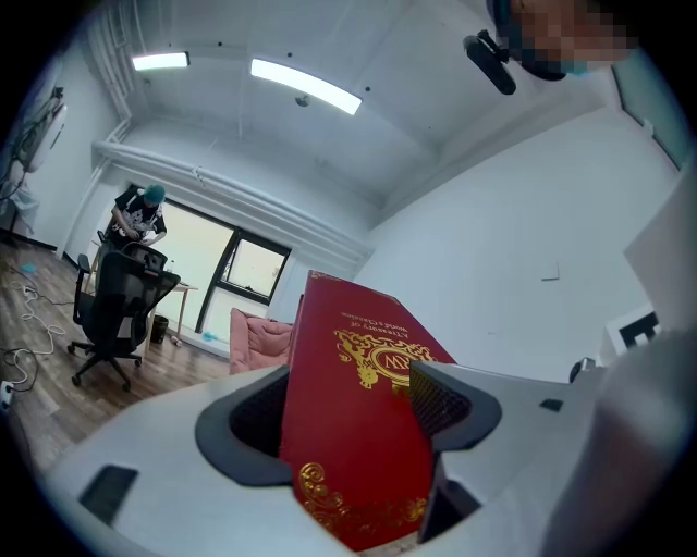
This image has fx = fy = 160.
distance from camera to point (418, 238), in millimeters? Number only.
1497

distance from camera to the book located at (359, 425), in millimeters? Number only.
78

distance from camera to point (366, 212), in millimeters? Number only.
2730

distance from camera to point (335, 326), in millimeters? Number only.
139

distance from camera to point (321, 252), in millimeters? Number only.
2488

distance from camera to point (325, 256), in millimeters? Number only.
2506

